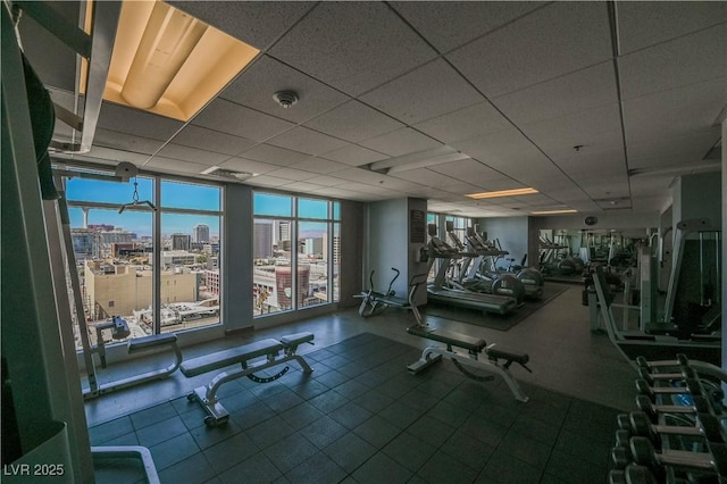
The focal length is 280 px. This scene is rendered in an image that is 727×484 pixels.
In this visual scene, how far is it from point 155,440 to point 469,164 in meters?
4.15

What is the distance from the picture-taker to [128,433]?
2.36 m

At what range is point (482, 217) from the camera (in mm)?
11680

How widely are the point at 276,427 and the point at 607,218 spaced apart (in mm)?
13023

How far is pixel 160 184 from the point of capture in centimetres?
418

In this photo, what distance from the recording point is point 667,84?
1.69 metres

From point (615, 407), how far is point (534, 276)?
18.2 ft

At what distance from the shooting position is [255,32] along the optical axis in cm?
129

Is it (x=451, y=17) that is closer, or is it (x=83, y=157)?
(x=451, y=17)

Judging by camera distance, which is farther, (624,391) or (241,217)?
(241,217)

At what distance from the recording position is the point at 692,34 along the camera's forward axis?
1.28m

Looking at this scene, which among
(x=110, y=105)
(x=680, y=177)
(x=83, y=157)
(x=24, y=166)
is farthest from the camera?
(x=680, y=177)

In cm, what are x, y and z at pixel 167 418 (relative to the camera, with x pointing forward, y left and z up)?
(255, 177, -160)

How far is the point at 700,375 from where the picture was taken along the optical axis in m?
2.75

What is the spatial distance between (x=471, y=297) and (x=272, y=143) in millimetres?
5249

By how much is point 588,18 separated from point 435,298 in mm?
6023

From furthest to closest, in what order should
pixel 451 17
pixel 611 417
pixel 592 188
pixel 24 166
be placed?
pixel 592 188, pixel 611 417, pixel 451 17, pixel 24 166

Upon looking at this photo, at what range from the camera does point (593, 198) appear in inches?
256

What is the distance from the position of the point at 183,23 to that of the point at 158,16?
13cm

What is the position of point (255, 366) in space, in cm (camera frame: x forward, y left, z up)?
(308, 119, -136)

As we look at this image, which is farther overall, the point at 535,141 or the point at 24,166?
the point at 535,141

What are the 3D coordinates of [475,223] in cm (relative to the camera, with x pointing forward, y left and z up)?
(1188, -472, 79)

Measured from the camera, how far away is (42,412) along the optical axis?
1.96ft
